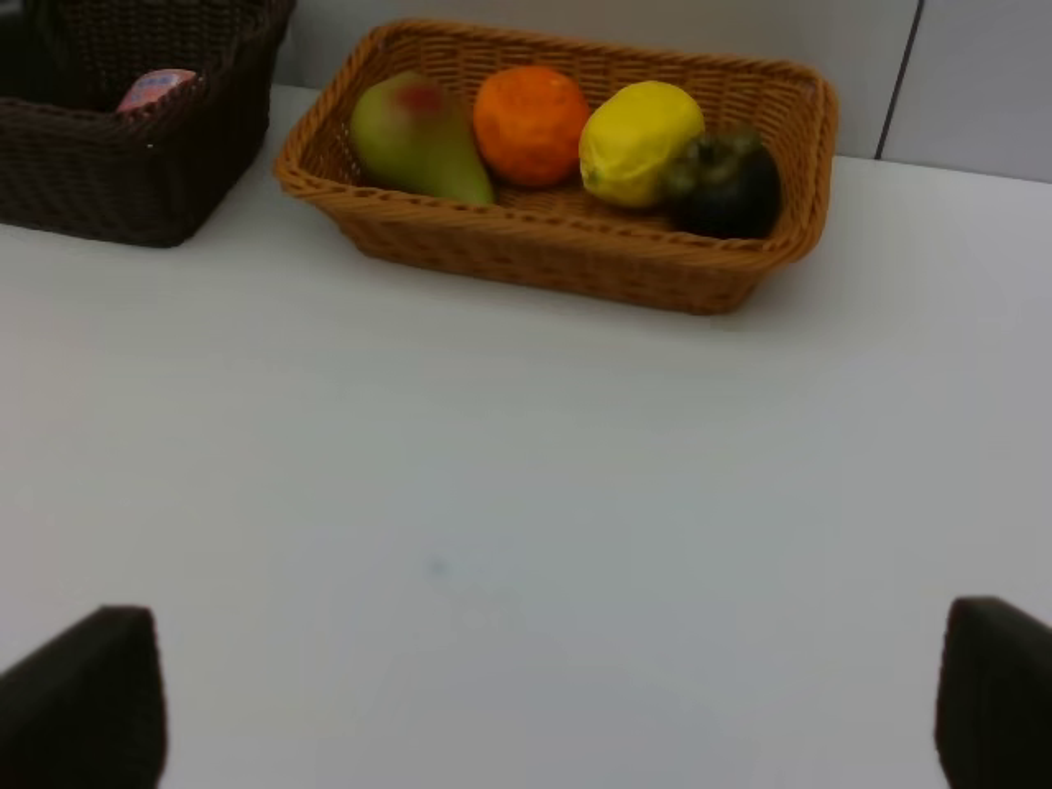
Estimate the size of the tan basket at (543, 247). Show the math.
True size ~ 29.6 cm
Opposite edges: (290, 134), (829, 198)
Apparent size = sqrt((829 - 290)**2 + (198 - 134)**2) = 543 px
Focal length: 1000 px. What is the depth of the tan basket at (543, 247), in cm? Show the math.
Distance = focal length * true size / apparent size = 1000 * 29.6 / 543 = 54.5 cm
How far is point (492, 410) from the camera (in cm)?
50.7
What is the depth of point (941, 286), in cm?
57.8
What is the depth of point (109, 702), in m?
0.110
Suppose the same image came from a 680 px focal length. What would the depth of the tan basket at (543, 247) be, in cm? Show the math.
Distance = focal length * true size / apparent size = 680 * 29.6 / 543 = 37.1 cm
